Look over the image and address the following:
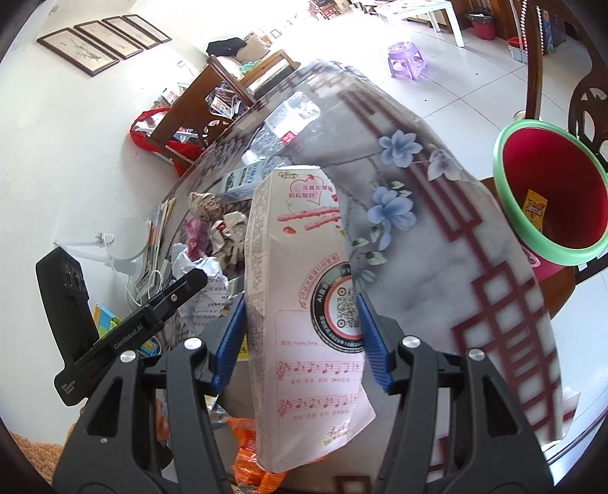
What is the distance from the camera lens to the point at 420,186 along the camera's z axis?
22.8 cm

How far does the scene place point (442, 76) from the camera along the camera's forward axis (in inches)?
43.94

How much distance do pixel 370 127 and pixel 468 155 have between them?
0.950 meters

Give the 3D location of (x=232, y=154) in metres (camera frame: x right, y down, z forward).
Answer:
(-0.175, -0.212, 0.547)

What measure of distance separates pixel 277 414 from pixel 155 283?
634 millimetres

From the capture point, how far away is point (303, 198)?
12.0 cm

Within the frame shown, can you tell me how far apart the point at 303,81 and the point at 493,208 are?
52.3 centimetres

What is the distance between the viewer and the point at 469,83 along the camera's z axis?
3.178ft

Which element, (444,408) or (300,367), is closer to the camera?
(300,367)

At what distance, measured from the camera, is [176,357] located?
0.216ft

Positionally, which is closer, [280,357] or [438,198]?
[280,357]

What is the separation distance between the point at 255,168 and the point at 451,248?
1.015ft

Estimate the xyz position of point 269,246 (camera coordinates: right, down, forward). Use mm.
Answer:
(-15, 4, 108)

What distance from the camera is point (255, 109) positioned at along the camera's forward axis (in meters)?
0.593

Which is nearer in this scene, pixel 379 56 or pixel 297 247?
pixel 297 247

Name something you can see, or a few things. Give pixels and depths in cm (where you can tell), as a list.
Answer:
- orange packet [251,452]
- pink Pocky box [304,315]: 9.8 cm

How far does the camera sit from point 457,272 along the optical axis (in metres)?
0.176

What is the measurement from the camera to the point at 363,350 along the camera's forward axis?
0.098 m
